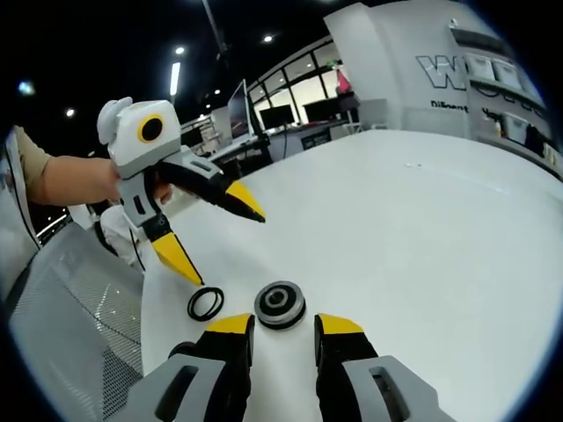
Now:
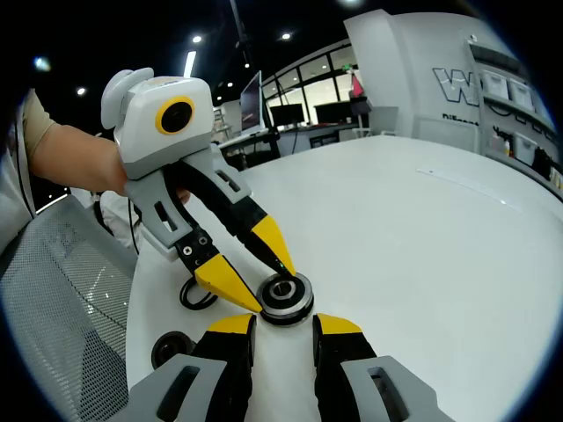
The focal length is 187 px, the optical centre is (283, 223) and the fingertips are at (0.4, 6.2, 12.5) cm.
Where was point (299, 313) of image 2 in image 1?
[293, 318]
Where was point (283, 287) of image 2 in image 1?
[277, 295]
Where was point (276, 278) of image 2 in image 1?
[270, 288]
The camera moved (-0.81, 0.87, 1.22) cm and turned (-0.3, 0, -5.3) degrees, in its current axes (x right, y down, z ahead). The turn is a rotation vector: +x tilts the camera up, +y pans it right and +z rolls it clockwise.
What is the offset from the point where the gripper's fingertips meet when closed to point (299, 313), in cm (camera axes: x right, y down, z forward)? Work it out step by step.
In image 1: (293, 318)
Lens distortion: too large to triangulate
Depth ≈ 11.8 cm
Right of the camera ≈ 1.1 cm
Down from the camera ≈ 6.2 cm
From the fingertips = (right, down, depth) - fingertips = (1.1, 6.2, 11.8) - (0.4, 6.2, 12.5) = (0.7, 0.0, -0.7) cm
Is that point where the fingertips would close? yes
